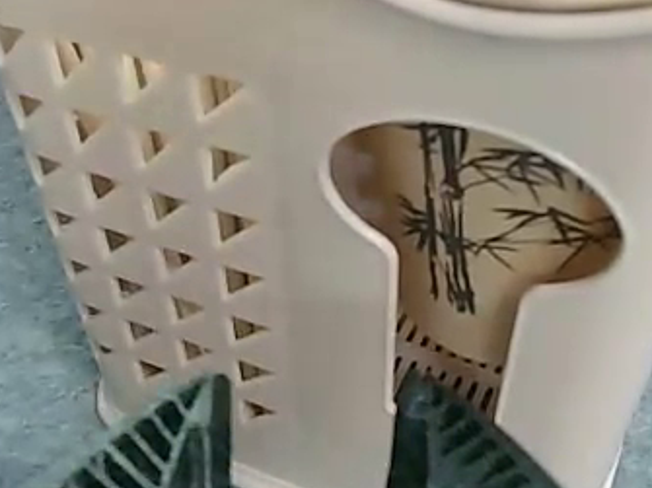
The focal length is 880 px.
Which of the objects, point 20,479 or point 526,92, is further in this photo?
point 20,479

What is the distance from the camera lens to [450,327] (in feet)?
0.576

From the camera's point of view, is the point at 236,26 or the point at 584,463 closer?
the point at 236,26

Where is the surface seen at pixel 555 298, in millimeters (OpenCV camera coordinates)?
(39, 9, 150)

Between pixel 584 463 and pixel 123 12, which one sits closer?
pixel 123 12

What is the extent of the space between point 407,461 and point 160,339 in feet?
0.351

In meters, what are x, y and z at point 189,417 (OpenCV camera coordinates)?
(-0.018, 0.023, 0.116)

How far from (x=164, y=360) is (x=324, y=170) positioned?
0.294 ft

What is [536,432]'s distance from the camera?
177 millimetres

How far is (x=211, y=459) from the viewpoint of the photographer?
0.117 metres

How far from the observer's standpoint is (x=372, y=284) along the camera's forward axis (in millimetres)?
167

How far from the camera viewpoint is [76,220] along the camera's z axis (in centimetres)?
19.6

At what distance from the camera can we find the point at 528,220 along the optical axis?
0.146 m

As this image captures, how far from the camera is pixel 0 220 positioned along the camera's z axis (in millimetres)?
322

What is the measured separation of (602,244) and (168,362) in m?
0.116

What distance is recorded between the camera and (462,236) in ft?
0.512

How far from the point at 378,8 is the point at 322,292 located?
6.7 cm

